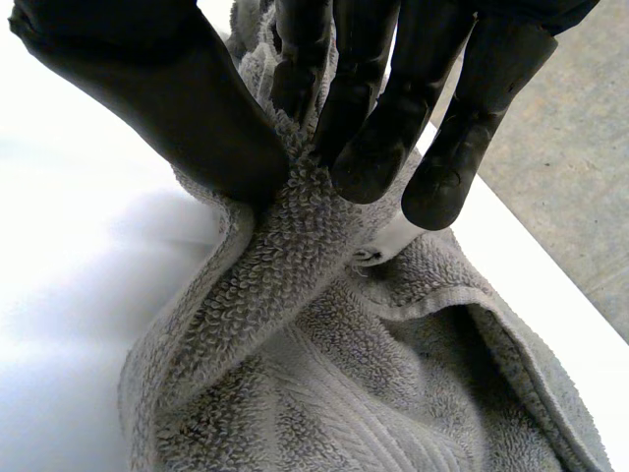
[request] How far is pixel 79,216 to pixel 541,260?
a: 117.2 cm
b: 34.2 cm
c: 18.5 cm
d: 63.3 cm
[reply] d
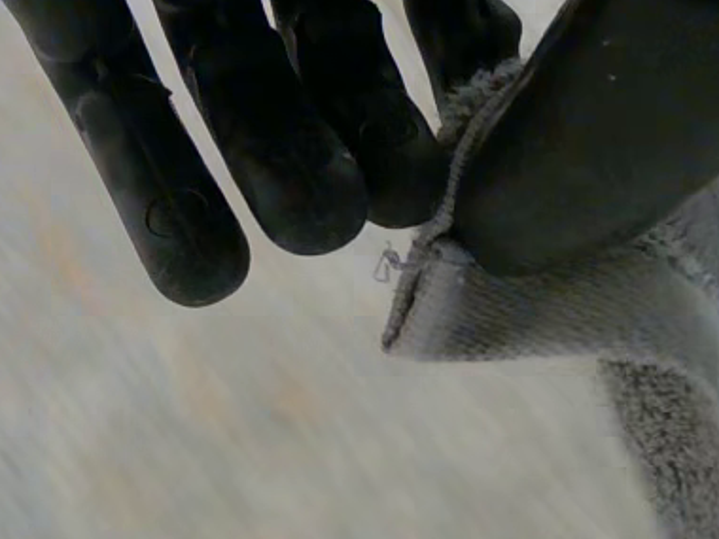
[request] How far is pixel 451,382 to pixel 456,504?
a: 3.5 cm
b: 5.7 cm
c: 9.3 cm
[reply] c
